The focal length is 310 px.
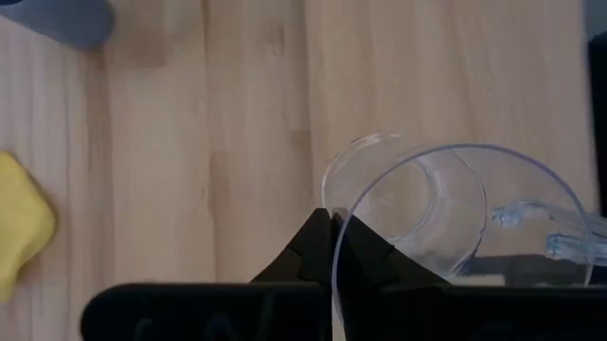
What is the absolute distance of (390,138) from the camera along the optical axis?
215 millimetres

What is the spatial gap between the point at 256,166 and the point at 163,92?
137 millimetres

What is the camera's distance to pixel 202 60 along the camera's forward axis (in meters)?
0.356

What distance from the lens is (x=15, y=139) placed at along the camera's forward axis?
342mm

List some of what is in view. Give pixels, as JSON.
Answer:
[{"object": "small clear cup", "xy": [446, 213]}]

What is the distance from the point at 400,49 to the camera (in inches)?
8.57

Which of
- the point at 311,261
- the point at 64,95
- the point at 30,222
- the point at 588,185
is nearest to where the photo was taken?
the point at 311,261

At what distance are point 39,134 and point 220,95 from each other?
20.8 centimetres

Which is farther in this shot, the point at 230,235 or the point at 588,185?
the point at 230,235

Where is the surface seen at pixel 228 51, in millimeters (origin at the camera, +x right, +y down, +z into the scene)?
(-91, -143, 358)

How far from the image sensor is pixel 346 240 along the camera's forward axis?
0.264 ft

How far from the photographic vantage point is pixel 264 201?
0.352 metres

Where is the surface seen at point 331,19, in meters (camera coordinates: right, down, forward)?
(0.018, -0.109, 0.216)

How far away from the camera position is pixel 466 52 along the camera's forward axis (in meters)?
0.220

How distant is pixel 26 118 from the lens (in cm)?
34.3

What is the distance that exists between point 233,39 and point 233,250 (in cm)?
24.5

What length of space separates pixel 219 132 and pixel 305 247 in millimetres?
303

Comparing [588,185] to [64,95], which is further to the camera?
[64,95]
